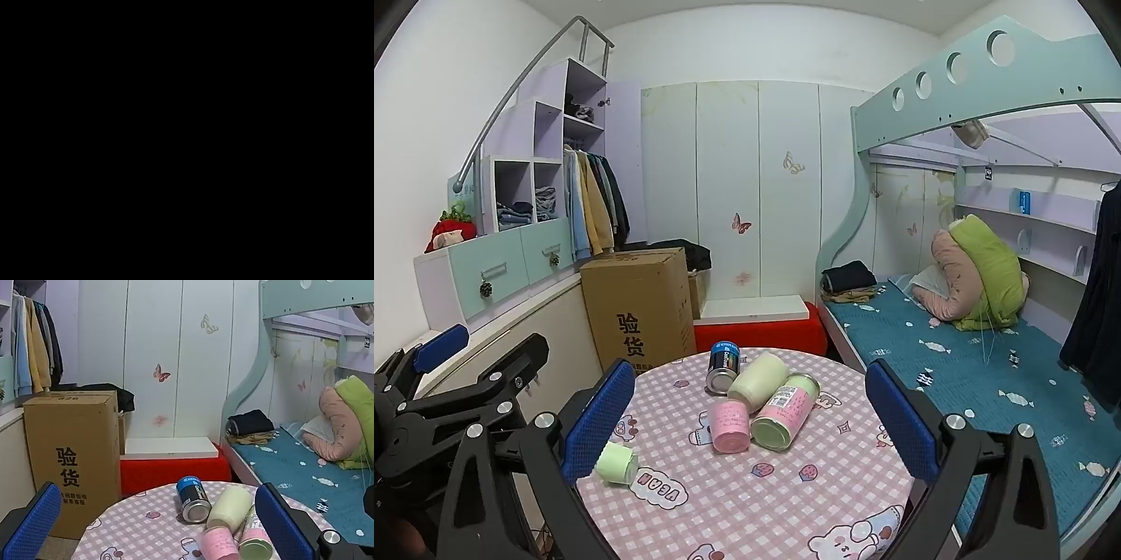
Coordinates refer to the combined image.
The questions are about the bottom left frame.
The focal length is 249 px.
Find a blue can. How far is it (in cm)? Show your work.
Location: (192, 499)
Opposite edges: (180, 502), (207, 496)
Span in the image = √((207 - 180)² + (502 - 496)²) = 28 px
Physical span ≈ 5.9 cm
Distance = focal length · physical span / span in the image = 249 · 5.9 / 28 = 52.5 cm
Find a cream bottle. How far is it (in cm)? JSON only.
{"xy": [229, 506], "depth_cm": 46.1}
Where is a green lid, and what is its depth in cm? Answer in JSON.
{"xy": [256, 554], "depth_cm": 36.2}
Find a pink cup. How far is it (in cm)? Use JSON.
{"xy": [219, 549], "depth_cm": 36.1}
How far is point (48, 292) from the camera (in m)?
1.471
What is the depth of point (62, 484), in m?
1.182
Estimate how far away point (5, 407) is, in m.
1.090
